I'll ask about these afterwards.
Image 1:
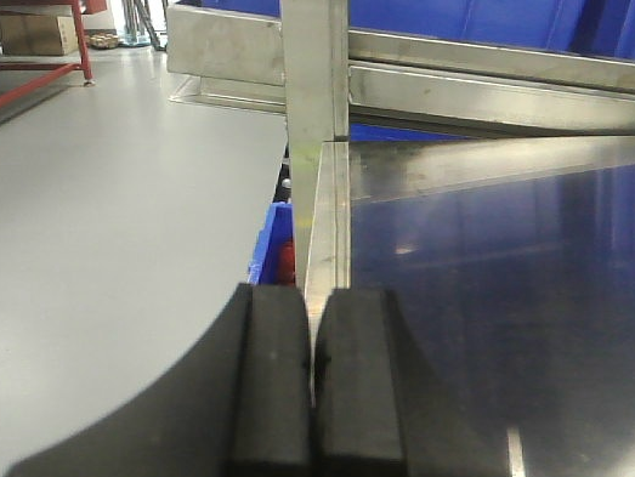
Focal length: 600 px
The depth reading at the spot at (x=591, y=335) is 34 cm.
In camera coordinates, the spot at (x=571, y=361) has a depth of 32 cm.
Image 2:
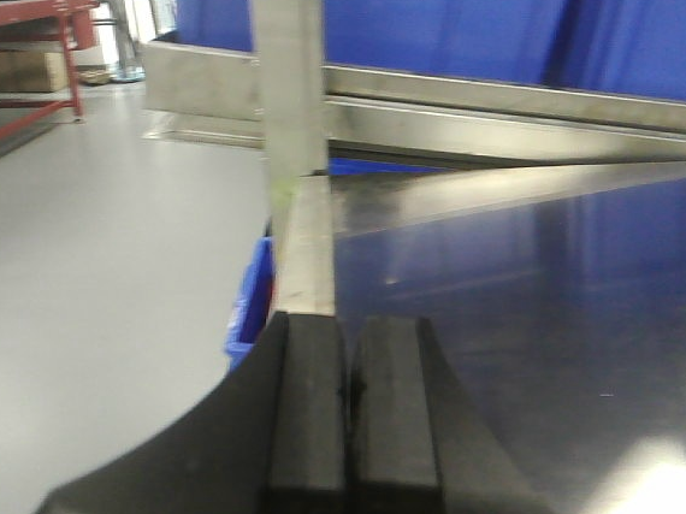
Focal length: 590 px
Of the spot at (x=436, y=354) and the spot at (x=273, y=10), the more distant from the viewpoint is the spot at (x=273, y=10).
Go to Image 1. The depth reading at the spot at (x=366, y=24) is 68 cm.
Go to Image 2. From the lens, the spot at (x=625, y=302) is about 39 cm away.
